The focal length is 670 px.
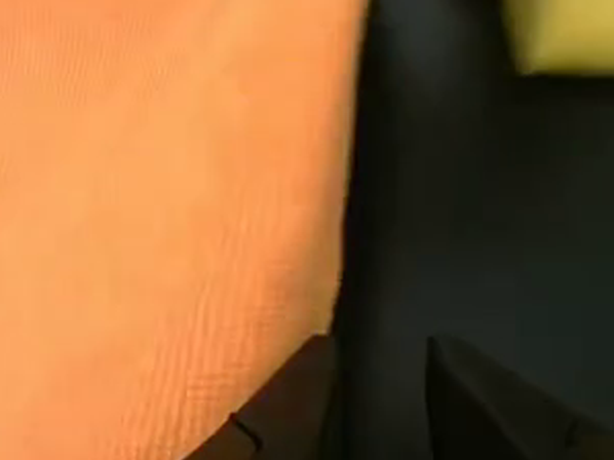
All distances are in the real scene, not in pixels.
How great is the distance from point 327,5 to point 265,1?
0.015m

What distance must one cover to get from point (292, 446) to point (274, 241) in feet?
0.246

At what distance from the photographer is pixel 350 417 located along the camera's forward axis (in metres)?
0.180

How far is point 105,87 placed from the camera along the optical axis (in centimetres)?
17.2

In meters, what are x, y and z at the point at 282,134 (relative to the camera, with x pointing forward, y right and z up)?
(0.148, -0.005, 0.021)

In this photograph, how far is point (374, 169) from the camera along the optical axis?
0.208 meters

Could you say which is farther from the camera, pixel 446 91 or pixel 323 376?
pixel 446 91

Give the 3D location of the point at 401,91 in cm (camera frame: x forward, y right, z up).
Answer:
(21.8, 3.1, 4.5)

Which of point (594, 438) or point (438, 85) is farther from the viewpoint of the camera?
point (438, 85)

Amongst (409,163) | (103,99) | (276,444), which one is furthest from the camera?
(409,163)

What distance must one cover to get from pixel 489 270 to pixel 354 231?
4.2 centimetres

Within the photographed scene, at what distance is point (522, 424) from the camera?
0.072m

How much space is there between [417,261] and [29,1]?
131 millimetres

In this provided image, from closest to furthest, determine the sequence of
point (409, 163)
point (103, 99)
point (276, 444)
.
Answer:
point (276, 444)
point (103, 99)
point (409, 163)

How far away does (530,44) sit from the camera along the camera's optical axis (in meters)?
0.203

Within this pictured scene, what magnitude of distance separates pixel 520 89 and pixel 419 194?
0.049 meters

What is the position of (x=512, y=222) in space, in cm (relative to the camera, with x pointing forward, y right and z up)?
(19.6, 6.1, 0.2)

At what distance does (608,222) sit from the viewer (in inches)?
7.56

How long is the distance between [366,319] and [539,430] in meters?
0.120

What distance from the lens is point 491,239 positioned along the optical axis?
0.195m

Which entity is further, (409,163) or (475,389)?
(409,163)

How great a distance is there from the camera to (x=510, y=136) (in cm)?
20.7

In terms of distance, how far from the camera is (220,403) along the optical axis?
0.128 metres
